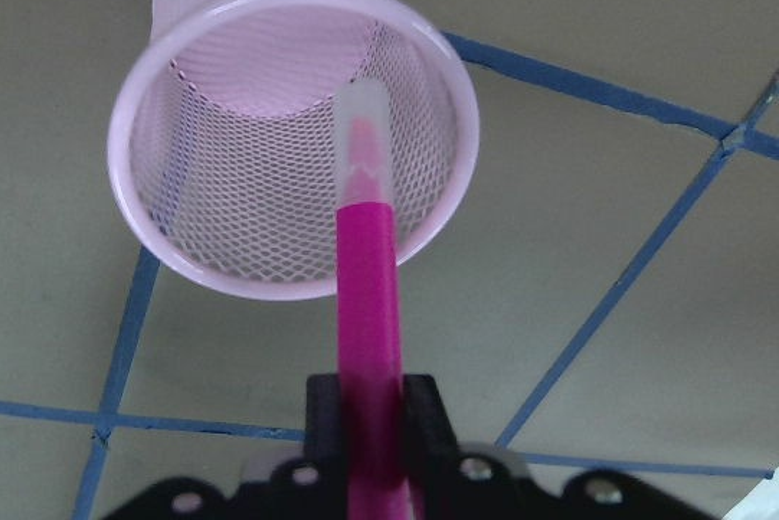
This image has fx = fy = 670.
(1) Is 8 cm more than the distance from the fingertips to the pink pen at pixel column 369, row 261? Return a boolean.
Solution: True
